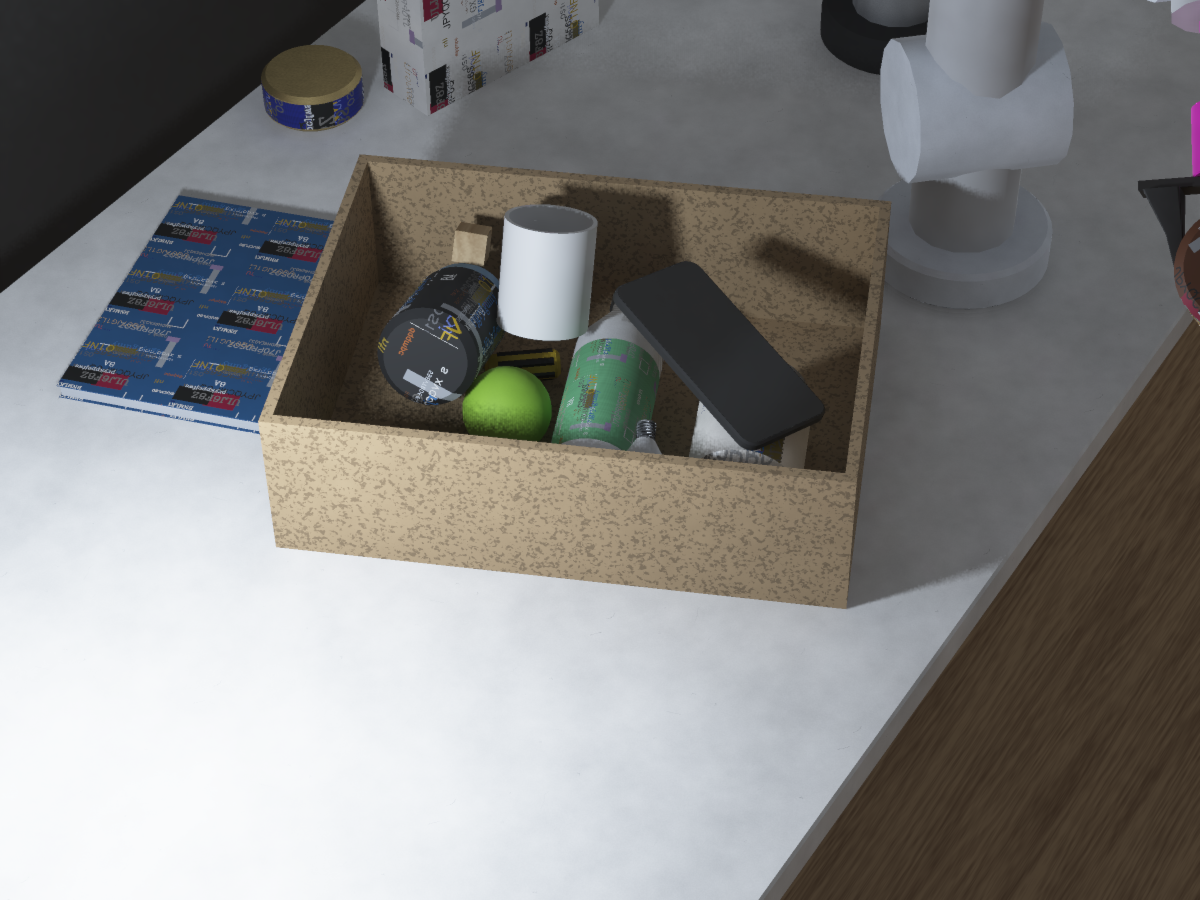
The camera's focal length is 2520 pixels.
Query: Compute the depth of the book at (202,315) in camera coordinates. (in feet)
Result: 6.3 ft
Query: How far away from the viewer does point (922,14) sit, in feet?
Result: 7.1 ft
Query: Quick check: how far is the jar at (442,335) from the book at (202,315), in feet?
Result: 0.8 ft
